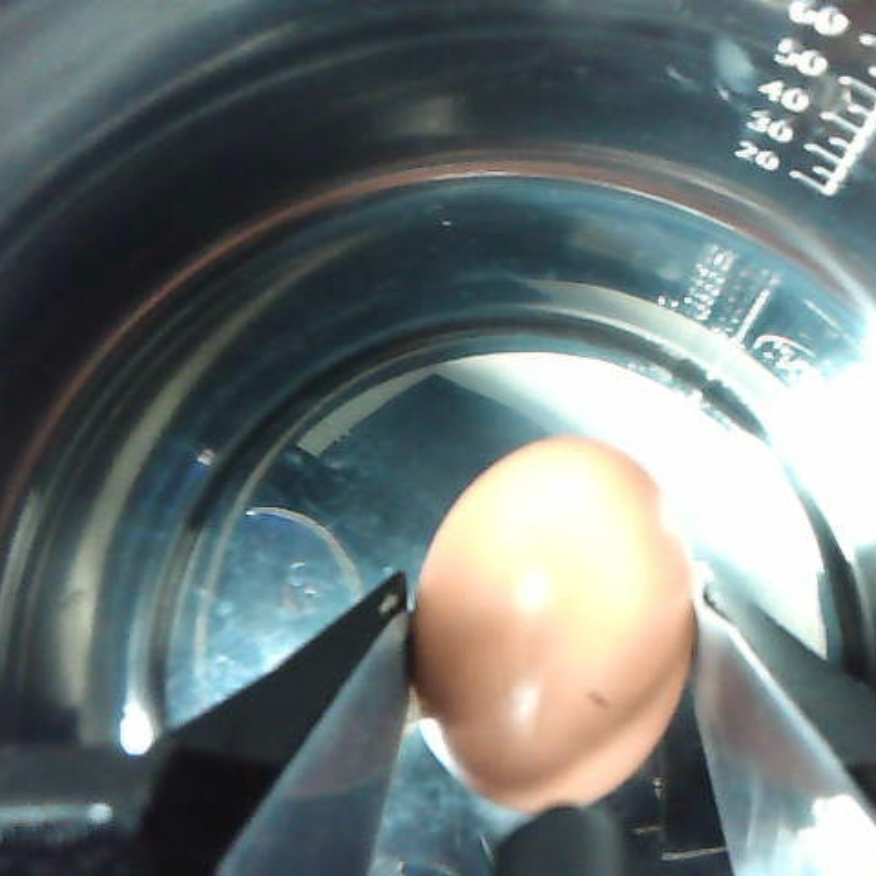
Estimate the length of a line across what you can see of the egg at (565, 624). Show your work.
Real size ≈ 4.0 cm
Opposite edges: (413, 624), (694, 624)
Size in the image = 694 - 413 = 281 px
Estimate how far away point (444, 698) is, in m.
0.110
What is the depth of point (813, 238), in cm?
15.2
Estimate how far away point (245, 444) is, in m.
0.186
